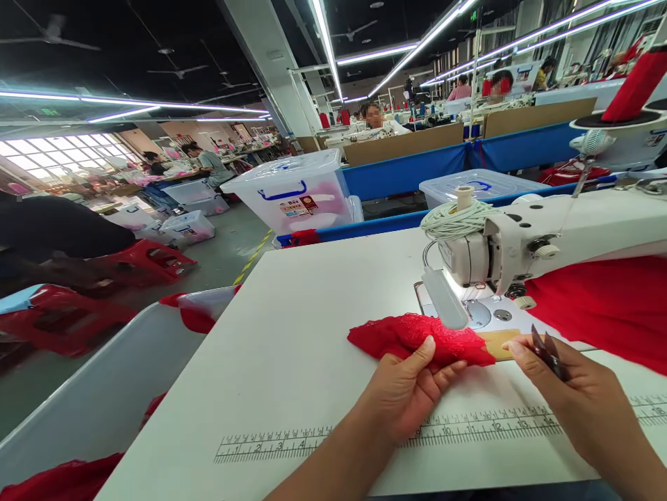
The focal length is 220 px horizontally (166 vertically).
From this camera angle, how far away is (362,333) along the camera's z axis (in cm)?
32.2

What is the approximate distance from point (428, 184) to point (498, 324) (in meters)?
1.128

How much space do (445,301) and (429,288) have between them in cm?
2.6

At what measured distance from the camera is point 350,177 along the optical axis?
1531 millimetres

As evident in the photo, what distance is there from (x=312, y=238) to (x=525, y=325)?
2.005ft

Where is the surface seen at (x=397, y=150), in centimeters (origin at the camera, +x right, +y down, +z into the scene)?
(40.9, -86.1, 135.9)

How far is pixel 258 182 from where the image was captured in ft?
2.605

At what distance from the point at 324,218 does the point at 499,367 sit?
0.833 metres

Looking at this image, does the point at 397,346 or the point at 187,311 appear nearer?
the point at 397,346

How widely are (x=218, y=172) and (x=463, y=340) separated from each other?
493.4 centimetres

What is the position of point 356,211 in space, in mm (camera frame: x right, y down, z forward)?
(114, -251, 1071)

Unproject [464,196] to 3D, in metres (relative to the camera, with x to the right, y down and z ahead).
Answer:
(0.114, -0.064, 0.175)

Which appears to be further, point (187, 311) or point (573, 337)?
point (187, 311)

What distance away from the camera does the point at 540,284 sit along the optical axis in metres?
0.265

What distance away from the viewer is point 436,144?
1319 mm

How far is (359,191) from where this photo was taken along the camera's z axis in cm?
173.2

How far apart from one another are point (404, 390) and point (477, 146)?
73.87 inches

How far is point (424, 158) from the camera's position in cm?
141.9

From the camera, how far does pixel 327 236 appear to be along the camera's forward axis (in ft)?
2.334

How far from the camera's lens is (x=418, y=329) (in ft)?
0.853
